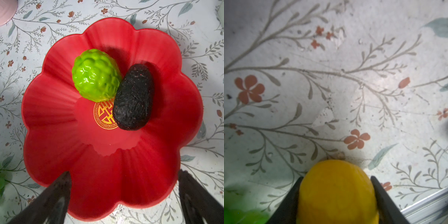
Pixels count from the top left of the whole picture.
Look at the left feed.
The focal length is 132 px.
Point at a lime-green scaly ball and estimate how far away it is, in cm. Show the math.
Position in the image: (95, 75)
Edge pixels: (86, 98), (105, 53)
Size in pixels = √((105 − 86)² + (98 − 53)²) = 49 px
Physical size ≈ 6.6 cm
Distance = focal length × physical size ÷ size in pixels = 132 × 6.6 ÷ 49 = 17.8 cm
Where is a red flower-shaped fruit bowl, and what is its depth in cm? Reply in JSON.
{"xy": [58, 111], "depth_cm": 23.1}
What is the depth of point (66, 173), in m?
0.091
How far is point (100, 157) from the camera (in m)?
0.209
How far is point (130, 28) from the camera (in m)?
0.194
